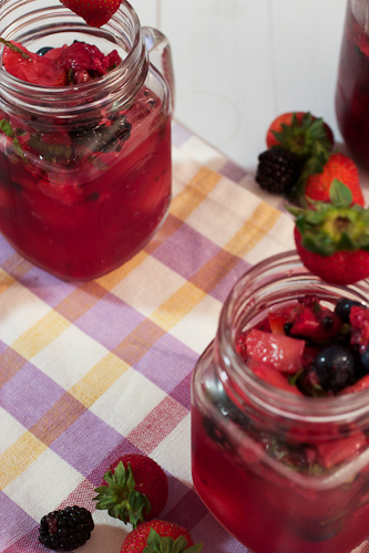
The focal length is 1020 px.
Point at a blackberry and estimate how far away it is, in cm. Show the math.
Pixel: (102, 135)
Opposite edges: (71, 139), (131, 129)
Size in the image = √((131 - 71)² + (139 - 129)²) = 61 px
True size ≈ 2.8 cm
Distance from the camera = focal length · true size / size in the image = 1020 · 2.8 / 61 = 46.8 cm
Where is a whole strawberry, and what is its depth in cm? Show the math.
Pixel: (133, 489)
Opposite edges: (101, 509), (162, 469)
Size in the image = √((162 - 101)² + (509 - 469)²) = 73 px
True size ≈ 3.2 cm
Distance from the camera = focal length · true size / size in the image = 1020 · 3.2 / 73 = 44.7 cm
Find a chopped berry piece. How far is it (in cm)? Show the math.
Pixel: (275, 351)
Opposite edges: (246, 340), (300, 360)
Size in the image = √((300 - 246)² + (360 - 340)²) = 58 px
True size ≈ 2.3 cm
Distance from the camera = focal length · true size / size in the image = 1020 · 2.3 / 58 = 40.4 cm
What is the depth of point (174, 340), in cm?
52.0
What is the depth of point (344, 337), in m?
0.399
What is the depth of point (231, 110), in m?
0.639
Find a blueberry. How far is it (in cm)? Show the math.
Pixel: (334, 367)
Opposite edges: (332, 392), (336, 344)
Size in the image = √((336 - 332)² + (392 - 344)²) = 48 px
True size ≈ 1.8 cm
Distance from the camera = focal length · true size / size in the image = 1020 · 1.8 / 48 = 38.2 cm
